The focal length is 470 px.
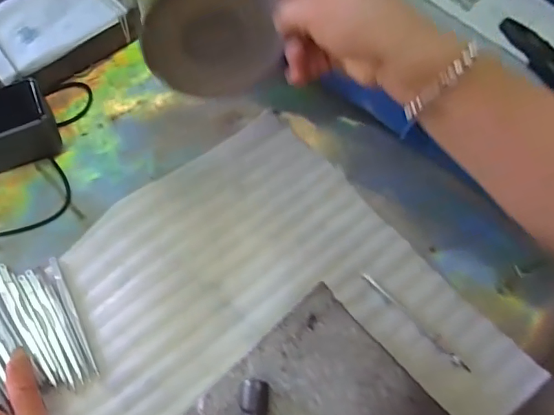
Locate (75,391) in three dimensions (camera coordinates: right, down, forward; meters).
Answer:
(-0.159, 0.146, 0.346)

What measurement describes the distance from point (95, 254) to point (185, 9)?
0.22 m

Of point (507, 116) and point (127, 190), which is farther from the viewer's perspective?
point (127, 190)

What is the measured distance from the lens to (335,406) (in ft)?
1.08

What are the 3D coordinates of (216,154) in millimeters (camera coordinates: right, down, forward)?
(-59, -50, 449)

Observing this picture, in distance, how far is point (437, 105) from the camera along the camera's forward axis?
1.118ft

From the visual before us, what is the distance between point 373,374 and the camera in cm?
34.4

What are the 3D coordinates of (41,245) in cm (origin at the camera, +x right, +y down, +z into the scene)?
(-21.1, 3.4, 39.1)

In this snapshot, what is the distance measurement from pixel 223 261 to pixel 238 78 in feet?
0.50

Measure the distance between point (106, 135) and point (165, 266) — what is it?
0.504 feet

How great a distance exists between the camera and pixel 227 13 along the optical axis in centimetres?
39.3

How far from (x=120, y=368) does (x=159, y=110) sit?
253 millimetres

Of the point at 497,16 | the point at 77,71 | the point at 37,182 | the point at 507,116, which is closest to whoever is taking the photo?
the point at 507,116

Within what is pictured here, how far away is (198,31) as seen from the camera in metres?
0.39

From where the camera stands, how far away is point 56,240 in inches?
15.57

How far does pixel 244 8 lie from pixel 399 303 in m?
0.28

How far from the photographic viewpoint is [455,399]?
1.354ft

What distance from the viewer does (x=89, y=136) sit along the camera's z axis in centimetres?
44.5

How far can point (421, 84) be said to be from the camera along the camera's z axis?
1.099 feet

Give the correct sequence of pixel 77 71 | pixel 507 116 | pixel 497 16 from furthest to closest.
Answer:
pixel 497 16 > pixel 77 71 > pixel 507 116

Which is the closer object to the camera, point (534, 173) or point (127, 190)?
point (534, 173)

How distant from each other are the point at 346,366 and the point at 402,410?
46 mm
